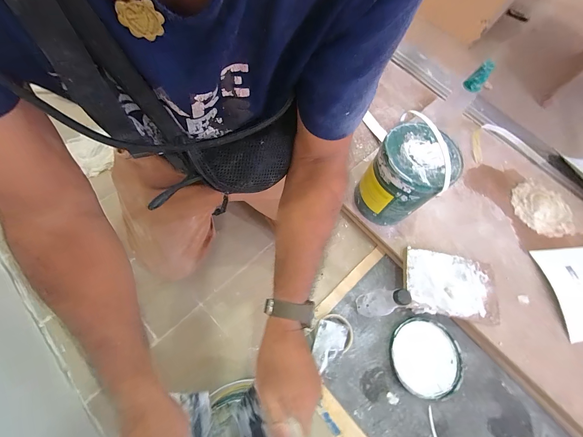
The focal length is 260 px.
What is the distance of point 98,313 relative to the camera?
0.815 ft

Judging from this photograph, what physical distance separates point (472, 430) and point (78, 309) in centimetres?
77.7

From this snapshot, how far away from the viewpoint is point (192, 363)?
0.550 m

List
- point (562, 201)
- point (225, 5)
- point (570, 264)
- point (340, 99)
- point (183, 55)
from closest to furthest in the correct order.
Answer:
point (225, 5), point (183, 55), point (340, 99), point (570, 264), point (562, 201)

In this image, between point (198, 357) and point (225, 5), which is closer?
point (225, 5)

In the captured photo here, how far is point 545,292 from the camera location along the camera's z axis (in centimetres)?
65.2

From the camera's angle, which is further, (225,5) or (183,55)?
(183,55)

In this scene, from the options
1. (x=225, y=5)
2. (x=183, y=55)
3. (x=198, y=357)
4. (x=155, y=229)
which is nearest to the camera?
(x=225, y=5)

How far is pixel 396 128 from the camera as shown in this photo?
0.573 metres

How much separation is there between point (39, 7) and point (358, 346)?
0.704 meters

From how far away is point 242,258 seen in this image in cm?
67.9

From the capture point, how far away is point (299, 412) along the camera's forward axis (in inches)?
9.96

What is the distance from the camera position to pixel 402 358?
605 millimetres

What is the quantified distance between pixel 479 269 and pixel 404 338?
25.9cm

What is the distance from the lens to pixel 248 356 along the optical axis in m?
0.579

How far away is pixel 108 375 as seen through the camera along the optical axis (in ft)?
0.782

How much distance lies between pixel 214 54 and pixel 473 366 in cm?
79.5

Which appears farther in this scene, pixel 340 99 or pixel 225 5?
pixel 340 99

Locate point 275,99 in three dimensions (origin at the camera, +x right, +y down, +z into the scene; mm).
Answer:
(-16, -117, 254)

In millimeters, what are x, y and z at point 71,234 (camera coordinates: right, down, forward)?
(-211, 16, 248)

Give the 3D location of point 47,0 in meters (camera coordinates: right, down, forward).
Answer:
(-0.133, -0.119, 0.141)

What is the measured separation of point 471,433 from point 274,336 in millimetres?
606

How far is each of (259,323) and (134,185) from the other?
401 mm
